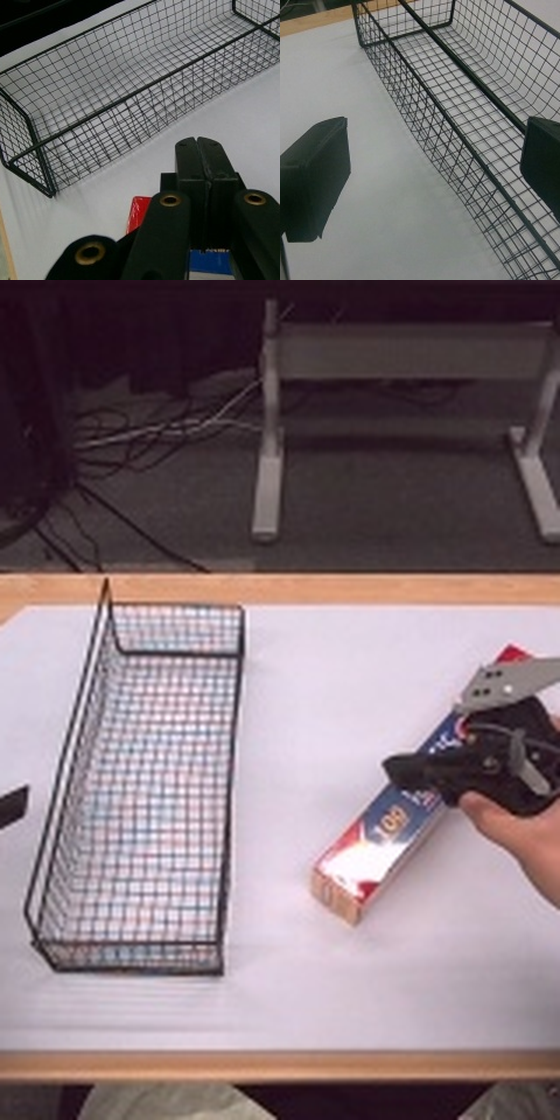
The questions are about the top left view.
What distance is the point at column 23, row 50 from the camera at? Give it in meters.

It's about 0.482 m away.

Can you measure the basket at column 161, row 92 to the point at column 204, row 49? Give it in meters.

0.104 m or so.

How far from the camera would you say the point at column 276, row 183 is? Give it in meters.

Looks like 0.235 m.

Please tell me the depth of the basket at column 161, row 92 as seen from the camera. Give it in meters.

I'd say 0.340 m.

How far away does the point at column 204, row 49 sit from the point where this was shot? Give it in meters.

0.371 m, roughly.

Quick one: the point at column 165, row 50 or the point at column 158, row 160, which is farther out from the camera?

The point at column 165, row 50 is deeper.

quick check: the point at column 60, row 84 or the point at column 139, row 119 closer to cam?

The nearer one is the point at column 139, row 119.

